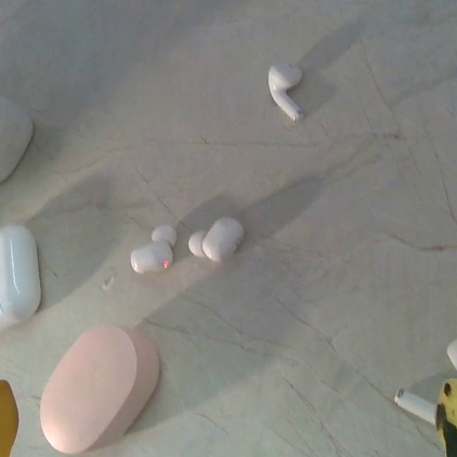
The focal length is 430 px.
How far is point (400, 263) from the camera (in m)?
0.172
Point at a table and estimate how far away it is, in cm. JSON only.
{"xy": [364, 196], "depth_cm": 18.6}
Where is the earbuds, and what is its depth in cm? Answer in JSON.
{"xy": [149, 257], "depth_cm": 20.9}
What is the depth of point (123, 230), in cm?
23.5
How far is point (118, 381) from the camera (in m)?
0.180
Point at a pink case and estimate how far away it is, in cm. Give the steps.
Position in the image: (100, 389)
Endpoints: (60, 362), (136, 419)
Size in pixels = sqrt((136 - 60)**2 + (419 - 362)**2) = 95 px
Real size ~ 4.4 cm
Distance = focal length * real size / size in pixels = 430 * 4.4 / 95 = 19.9 cm
